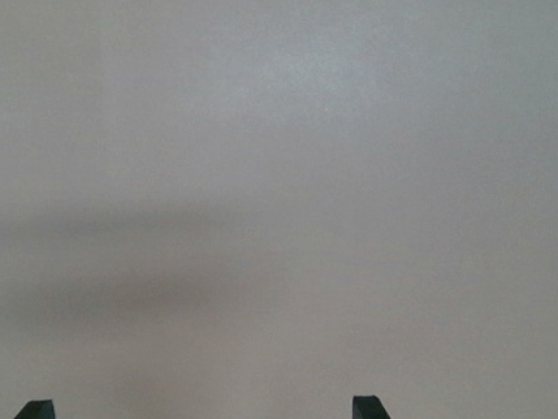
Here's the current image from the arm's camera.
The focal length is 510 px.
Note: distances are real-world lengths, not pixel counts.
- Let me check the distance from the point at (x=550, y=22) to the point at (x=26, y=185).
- about 66.8 cm
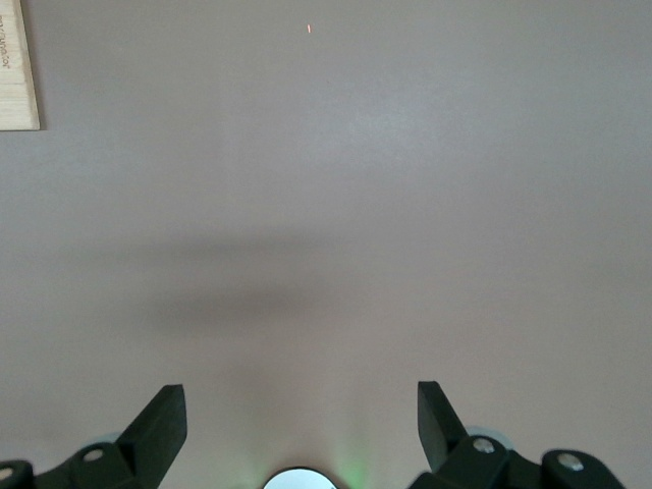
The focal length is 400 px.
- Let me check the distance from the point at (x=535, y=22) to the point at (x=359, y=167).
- about 33.6 cm
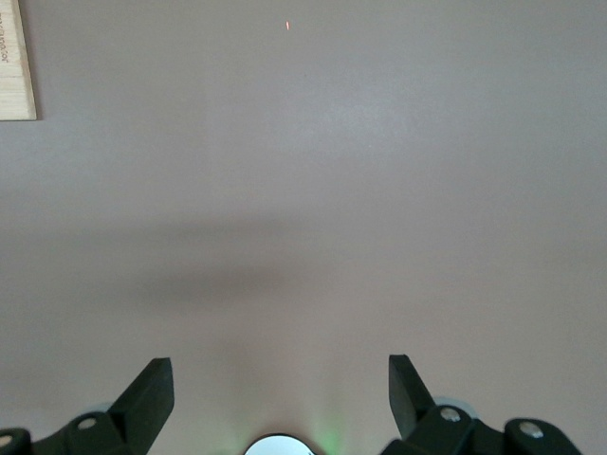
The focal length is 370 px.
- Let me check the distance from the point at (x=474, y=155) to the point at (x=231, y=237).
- about 43.7 cm
